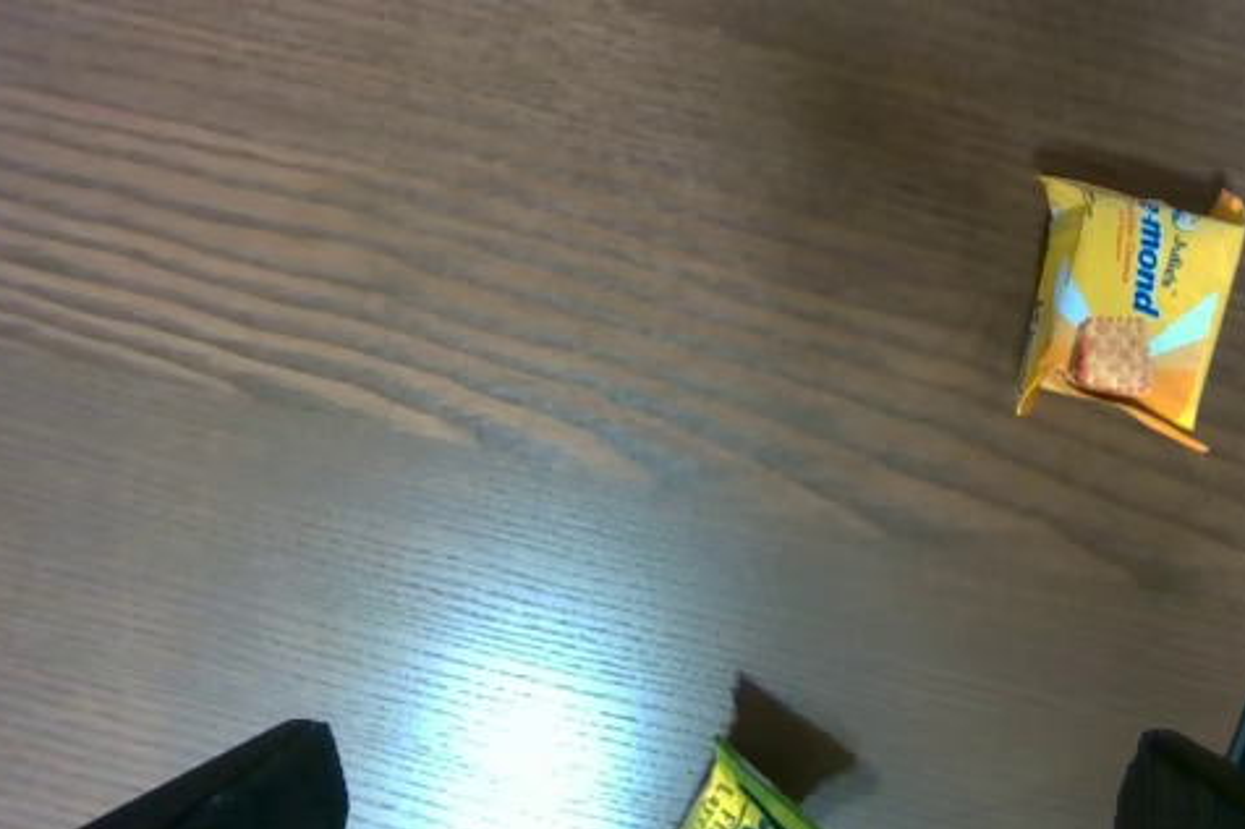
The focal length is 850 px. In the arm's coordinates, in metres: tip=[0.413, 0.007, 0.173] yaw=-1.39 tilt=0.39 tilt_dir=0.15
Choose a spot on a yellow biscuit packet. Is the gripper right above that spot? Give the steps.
Yellow biscuit packet: pixel (1141, 257)
Going straight down, the gripper lands at: (714, 539)
Error right in the picture ~ 0.121 m
Error up in the picture ~ 0.086 m
Picture right, in the arm's axes = (cos(yaw), sin(yaw)) = (cos(-1.39), sin(-1.39)) = (0.180, -0.984)
Picture up, in the arm's axes = (-sin(yaw), cos(yaw)) = (0.984, 0.180)
Move = error right * picture right + error up * picture up = 0.121 * (0.180, -0.984) + 0.086 * (0.984, 0.180) = (0.106, -0.104) m
Target = tip + move = (0.413, 0.007) + (0.106, -0.104) = (0.519, -0.097) m
Length of the move = sqrt(0.106**2 + (-0.104)**2) = 0.148 m
Lined up (within 0.02 m)? 0.148 >= 0.02, so no
